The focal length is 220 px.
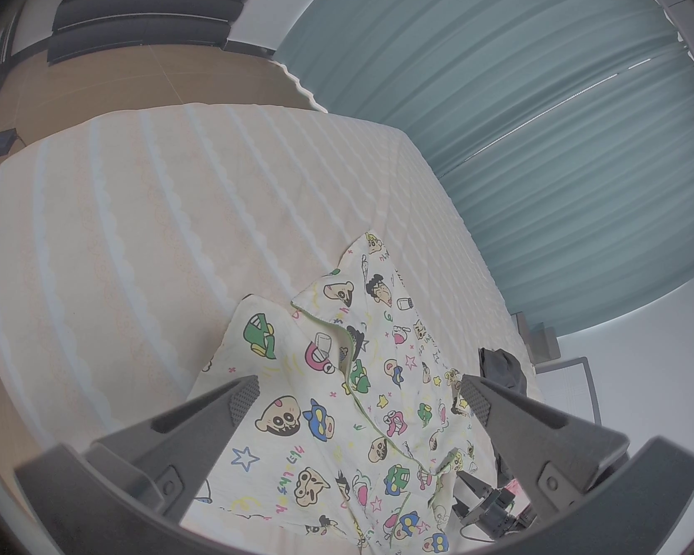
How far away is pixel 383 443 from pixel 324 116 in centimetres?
73.1

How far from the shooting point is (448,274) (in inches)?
24.87

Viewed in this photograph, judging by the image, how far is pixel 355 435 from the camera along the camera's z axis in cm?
23.3

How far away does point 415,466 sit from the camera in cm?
26.2

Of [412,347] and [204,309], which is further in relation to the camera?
[412,347]

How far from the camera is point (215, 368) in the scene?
0.562ft

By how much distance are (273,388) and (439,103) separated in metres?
1.527

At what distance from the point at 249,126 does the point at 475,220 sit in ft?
4.621

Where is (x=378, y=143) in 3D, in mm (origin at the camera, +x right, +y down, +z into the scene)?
(104, -460, 660)

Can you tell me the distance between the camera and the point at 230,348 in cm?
18.2

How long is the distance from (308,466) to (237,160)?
40.1 centimetres

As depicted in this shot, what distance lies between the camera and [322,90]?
1.291 m

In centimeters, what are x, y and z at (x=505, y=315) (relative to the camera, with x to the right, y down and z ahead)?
(91.7, 22.5, 104.9)

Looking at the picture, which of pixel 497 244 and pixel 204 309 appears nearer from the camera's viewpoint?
pixel 204 309

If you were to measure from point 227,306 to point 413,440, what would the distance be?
13.36 inches

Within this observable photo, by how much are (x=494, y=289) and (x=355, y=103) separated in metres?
1.513

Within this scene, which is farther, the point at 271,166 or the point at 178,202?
the point at 271,166

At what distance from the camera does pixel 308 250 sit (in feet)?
0.996

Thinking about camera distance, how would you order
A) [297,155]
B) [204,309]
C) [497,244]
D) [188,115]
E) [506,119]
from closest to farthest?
[204,309], [188,115], [297,155], [506,119], [497,244]

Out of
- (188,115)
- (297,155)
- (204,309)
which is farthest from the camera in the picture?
(297,155)

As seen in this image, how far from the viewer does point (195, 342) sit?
17.1 cm

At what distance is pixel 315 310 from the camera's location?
0.845 feet

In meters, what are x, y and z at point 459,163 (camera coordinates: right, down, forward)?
(0.687, -0.702, 1.123)
